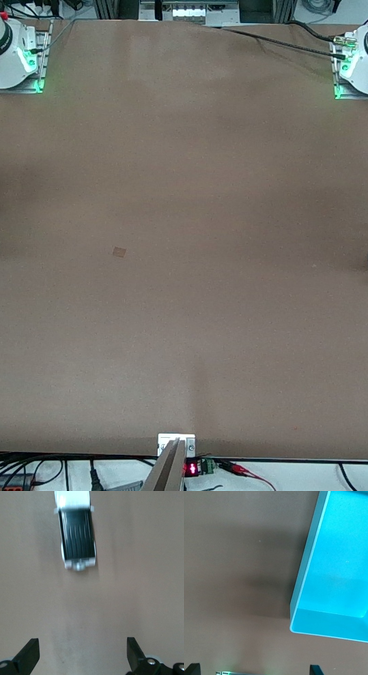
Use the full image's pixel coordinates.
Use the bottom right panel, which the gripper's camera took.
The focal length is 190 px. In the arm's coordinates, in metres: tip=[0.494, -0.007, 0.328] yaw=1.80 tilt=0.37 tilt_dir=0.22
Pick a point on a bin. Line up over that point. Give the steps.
Bin: pixel (345, 581)
Where the gripper would land: (263, 563)
Error right in the picture ≈ 0.211 m
Error up in the picture ≈ -0.049 m
Picture right, in the arm's axes = (cos(yaw), sin(yaw)) = (cos(1.80), sin(1.80)) = (-0.227, 0.974)
Picture up, in the arm's axes = (-sin(yaw), cos(yaw)) = (-0.974, -0.227)
Move = error right · picture right + error up · picture up = 0.211 · (-0.227, 0.974) + (-0.049) · (-0.974, -0.227) = (0.000, 0.217) m
Target = tip + move = (0.494, -0.007) + (0.000, 0.217) = (0.494, 0.210) m
Length of the move = √(0.000² + 0.217²) = 0.217 m
Lined up before moving (within 0.02 m)? 0.217 ≥ 0.02, so no
